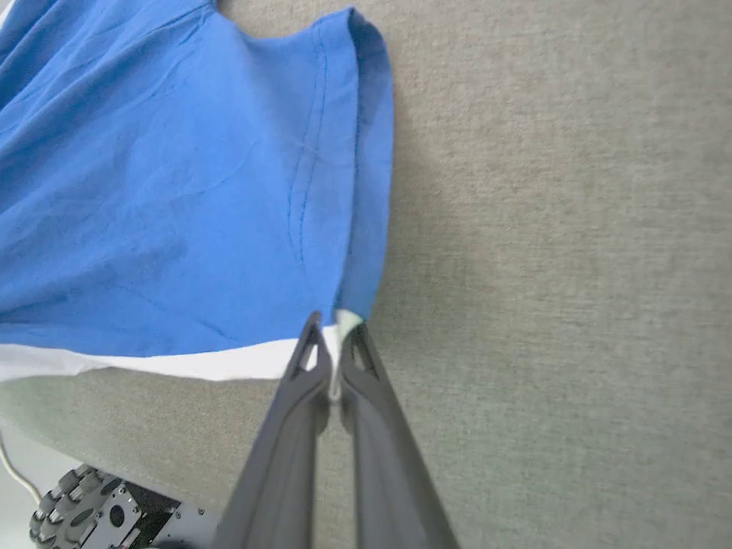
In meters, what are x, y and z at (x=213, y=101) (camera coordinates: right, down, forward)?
(-0.074, -0.084, 0.174)

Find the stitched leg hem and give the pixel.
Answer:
(353, 152)

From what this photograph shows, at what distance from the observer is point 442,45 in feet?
0.524

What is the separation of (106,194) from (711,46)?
0.264 metres

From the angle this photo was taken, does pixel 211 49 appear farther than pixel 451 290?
Yes

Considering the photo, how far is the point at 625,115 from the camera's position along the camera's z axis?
0.451 feet

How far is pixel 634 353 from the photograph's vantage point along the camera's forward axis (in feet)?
0.421

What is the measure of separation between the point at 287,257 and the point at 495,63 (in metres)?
0.114

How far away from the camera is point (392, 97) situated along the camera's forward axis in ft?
0.515

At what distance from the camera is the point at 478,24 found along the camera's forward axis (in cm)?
15.7

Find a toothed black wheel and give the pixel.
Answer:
(70, 504)

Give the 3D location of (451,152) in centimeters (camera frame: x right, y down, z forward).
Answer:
(3.4, -4.8, 15.1)

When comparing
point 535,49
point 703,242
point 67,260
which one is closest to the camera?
point 703,242

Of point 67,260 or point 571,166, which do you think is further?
point 67,260

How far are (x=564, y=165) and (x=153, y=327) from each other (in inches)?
7.26

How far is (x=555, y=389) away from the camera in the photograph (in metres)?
0.133

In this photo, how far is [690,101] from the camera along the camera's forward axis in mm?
133

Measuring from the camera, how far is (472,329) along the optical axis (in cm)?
14.3

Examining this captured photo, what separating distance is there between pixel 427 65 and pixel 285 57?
63mm
